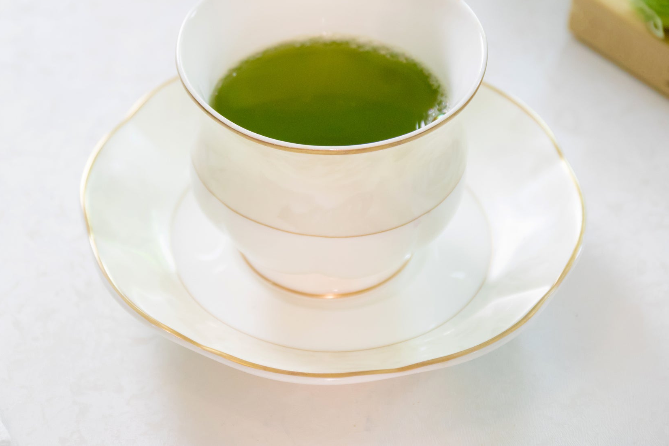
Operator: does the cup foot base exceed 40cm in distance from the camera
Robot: Nope.
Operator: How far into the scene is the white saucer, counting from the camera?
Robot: 31.1cm.
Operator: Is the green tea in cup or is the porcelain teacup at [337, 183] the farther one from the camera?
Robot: The green tea in cup.
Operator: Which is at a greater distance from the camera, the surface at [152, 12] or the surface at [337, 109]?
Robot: The surface at [152, 12].
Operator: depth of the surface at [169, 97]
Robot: 37.0cm.
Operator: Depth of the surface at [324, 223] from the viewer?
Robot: 29.7cm.
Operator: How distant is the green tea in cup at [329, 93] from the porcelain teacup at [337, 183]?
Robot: 5.5cm.
